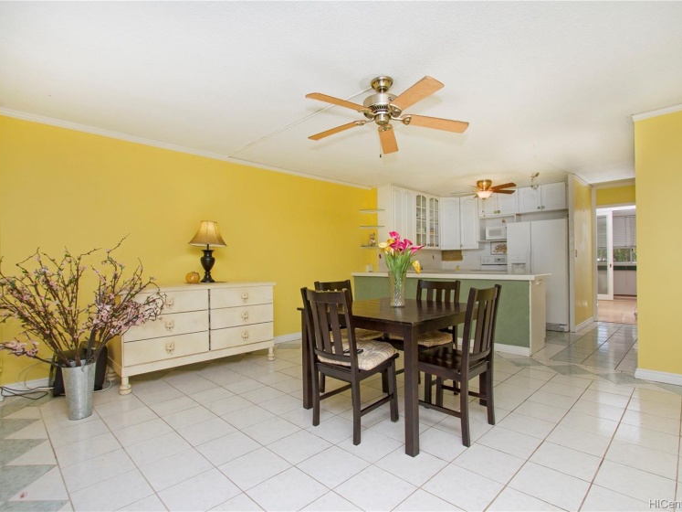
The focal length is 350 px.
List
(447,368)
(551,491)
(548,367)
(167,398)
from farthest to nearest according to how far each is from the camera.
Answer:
1. (548,367)
2. (167,398)
3. (447,368)
4. (551,491)

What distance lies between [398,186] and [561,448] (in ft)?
14.5

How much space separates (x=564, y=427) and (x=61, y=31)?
3.81m

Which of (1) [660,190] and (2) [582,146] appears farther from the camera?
(2) [582,146]

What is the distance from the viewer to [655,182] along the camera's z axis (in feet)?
10.0

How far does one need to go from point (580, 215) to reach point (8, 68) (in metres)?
6.64

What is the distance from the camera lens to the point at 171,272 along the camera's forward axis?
12.6 ft

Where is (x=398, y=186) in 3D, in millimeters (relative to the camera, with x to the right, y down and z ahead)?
(946, -1146, 5788)

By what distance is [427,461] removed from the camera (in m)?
1.93

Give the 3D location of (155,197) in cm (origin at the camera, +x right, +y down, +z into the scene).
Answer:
(-194, -62, 374)

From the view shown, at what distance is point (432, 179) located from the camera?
5.45m

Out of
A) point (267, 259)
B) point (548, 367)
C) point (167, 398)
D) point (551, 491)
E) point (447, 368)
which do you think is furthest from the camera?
point (267, 259)

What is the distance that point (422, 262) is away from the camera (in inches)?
260

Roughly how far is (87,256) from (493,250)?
6111 millimetres

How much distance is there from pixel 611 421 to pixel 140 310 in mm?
3558

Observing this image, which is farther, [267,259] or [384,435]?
[267,259]

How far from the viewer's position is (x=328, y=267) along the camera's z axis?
17.5 feet

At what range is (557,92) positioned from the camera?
8.66ft

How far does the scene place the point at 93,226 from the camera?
3375mm

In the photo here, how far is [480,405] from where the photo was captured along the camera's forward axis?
2.62 metres

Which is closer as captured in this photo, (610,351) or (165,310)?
(165,310)

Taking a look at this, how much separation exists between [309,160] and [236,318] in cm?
208

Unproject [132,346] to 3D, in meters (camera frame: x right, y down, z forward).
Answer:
(-1.79, 0.77, 3.07)
